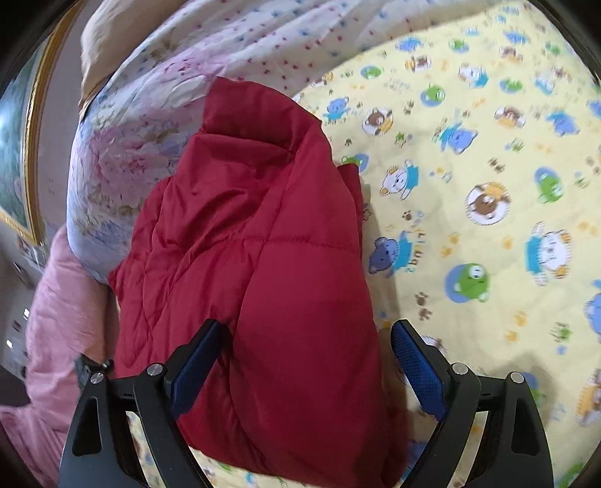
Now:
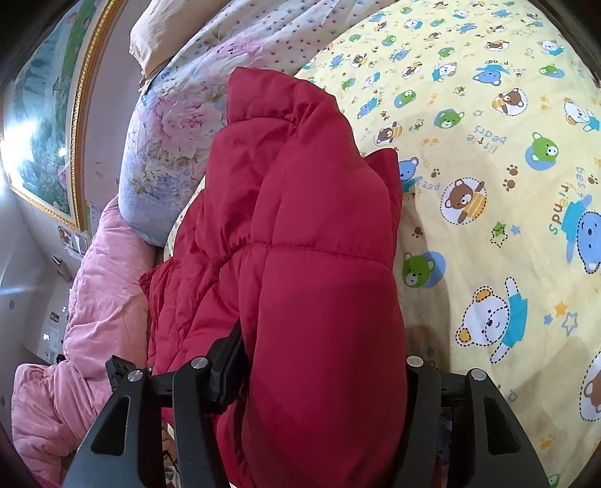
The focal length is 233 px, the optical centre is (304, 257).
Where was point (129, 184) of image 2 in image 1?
[74, 224]
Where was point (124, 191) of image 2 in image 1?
[71, 228]
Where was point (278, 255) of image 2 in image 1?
moved
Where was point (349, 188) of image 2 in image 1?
moved
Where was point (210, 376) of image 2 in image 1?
on the gripper
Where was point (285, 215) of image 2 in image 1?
moved
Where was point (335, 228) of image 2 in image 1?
moved
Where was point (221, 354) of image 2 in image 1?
on the gripper
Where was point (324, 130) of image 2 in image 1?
moved
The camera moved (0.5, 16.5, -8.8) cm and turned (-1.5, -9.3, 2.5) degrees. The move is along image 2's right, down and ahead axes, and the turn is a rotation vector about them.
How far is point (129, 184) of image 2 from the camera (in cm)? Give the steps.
Same point in image 1: (74, 224)
Lens distortion: too large to triangulate
Depth ≈ 59.2 cm
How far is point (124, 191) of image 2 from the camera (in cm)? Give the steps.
Same point in image 1: (71, 228)
Lens distortion: too large to triangulate
Depth ≈ 62.7 cm
